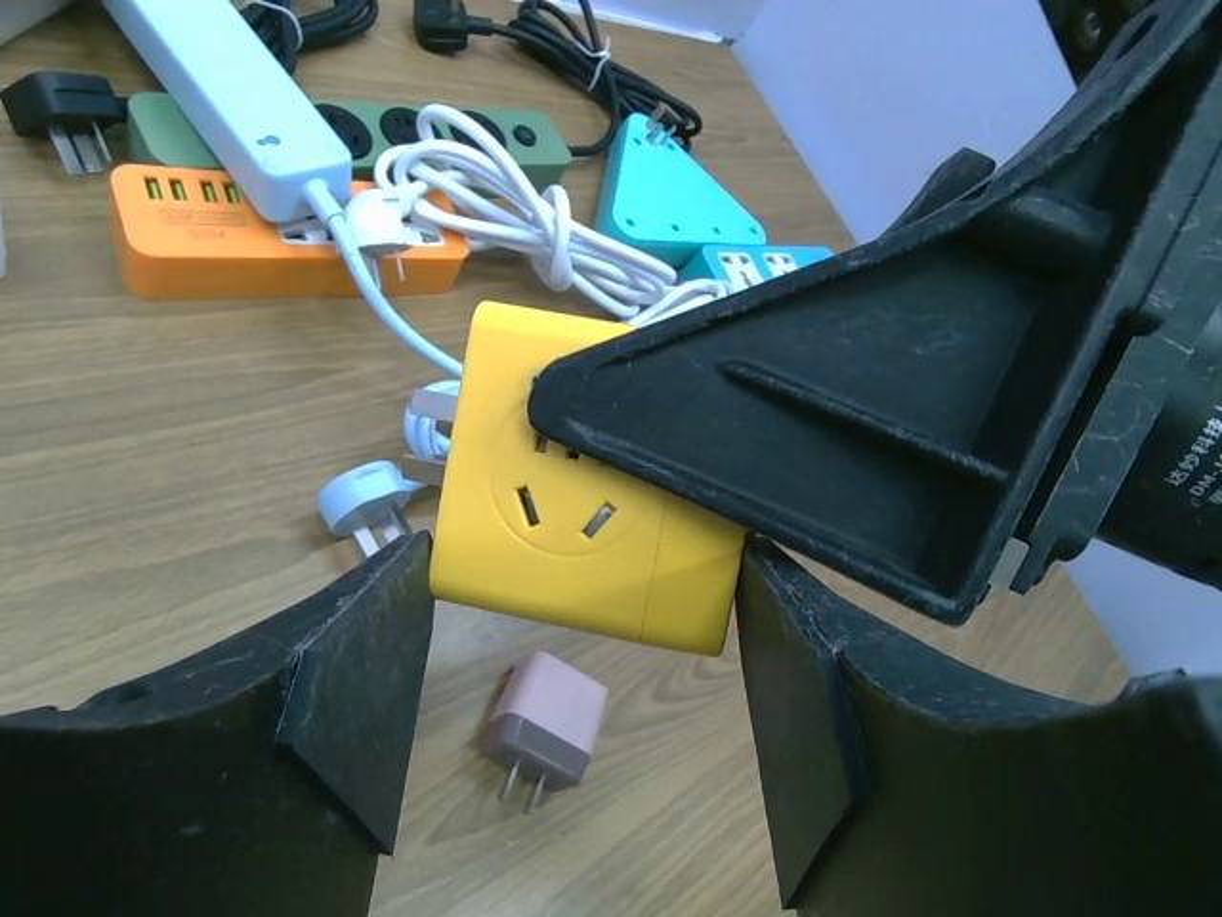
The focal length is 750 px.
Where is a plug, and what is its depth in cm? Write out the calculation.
Position in the image: (541, 734)
Edges: (522, 776), (574, 668)
Size in the image = √((574 − 522)² + (776 − 668)²) = 120 px
True size ≈ 4.9 cm
Depth = focal length × true size ÷ size in the image = 750 × 4.9 ÷ 120 = 30.6 cm
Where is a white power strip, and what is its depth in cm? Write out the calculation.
Position in the image: (235, 94)
Edges: (193, 124), (276, 62)
Size in the image = √((276 − 193)² + (124 − 62)²) = 104 px
True size ≈ 4.7 cm
Depth = focal length × true size ÷ size in the image = 750 × 4.7 ÷ 104 = 33.9 cm
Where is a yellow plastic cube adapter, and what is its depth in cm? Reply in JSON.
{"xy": [554, 535], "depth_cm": 13.6}
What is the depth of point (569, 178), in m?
0.519
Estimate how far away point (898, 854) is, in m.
0.067
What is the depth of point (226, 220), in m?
0.327
